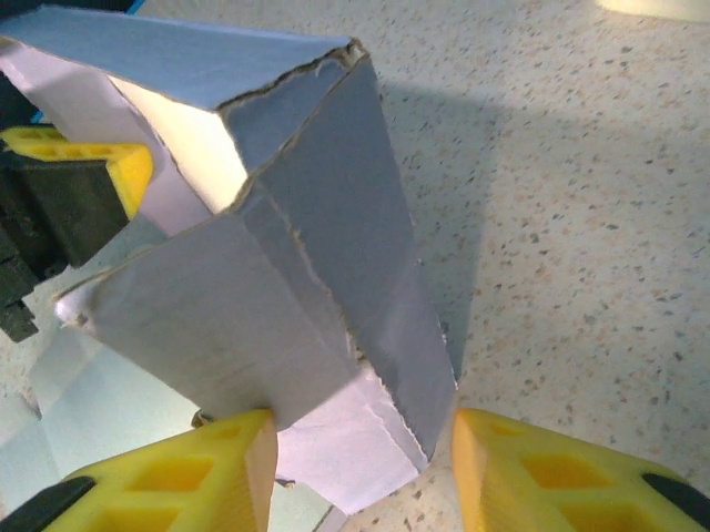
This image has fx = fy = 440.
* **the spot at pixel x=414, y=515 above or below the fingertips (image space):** below
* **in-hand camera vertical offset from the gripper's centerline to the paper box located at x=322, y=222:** up by 4.7 centimeters
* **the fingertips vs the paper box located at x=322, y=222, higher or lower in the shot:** lower
